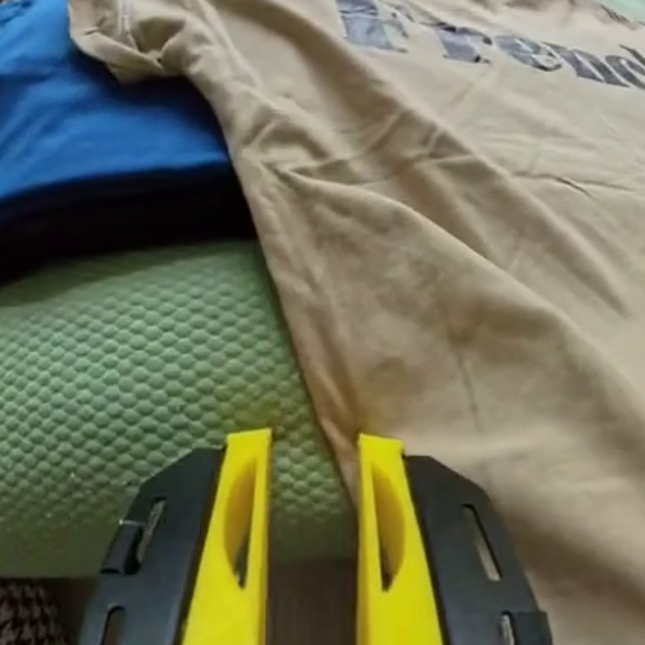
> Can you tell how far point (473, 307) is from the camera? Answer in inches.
5.8 in.
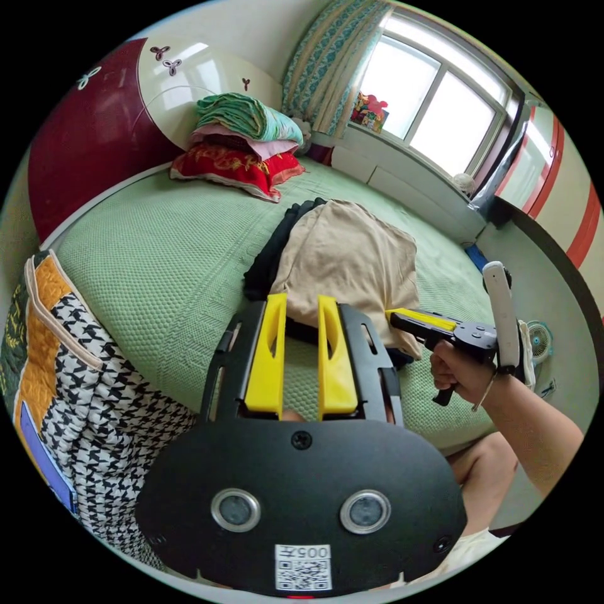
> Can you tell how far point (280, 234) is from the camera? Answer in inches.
9.5 in.
